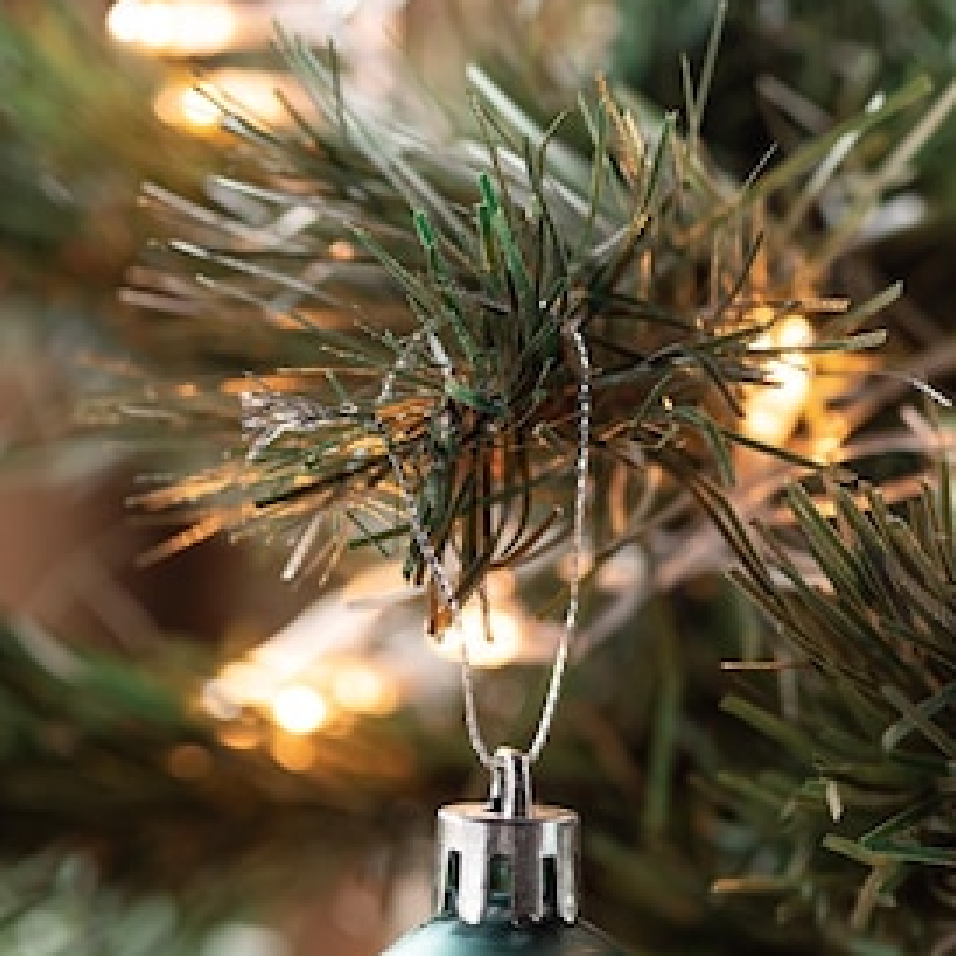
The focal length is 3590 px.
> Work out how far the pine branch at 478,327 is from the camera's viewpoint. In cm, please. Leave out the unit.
31.5
